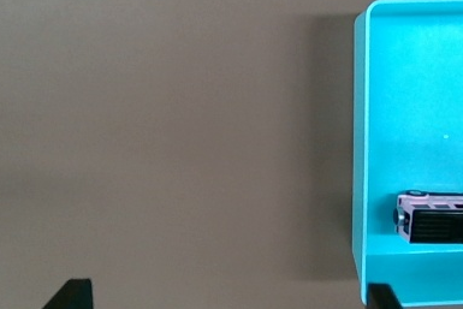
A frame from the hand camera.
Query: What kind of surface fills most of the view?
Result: A plain grey-brown surface
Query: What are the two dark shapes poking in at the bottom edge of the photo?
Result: The gripper's fingers
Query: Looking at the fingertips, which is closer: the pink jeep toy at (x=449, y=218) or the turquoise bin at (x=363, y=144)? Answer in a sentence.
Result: Between the pink jeep toy at (x=449, y=218) and the turquoise bin at (x=363, y=144), the closer to the fingers is the turquoise bin.
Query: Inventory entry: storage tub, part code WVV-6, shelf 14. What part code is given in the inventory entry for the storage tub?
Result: The part code for the storage tub is WVV-6.
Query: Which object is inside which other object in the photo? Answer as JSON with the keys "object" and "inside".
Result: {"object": "toy vehicle", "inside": "blue bin"}
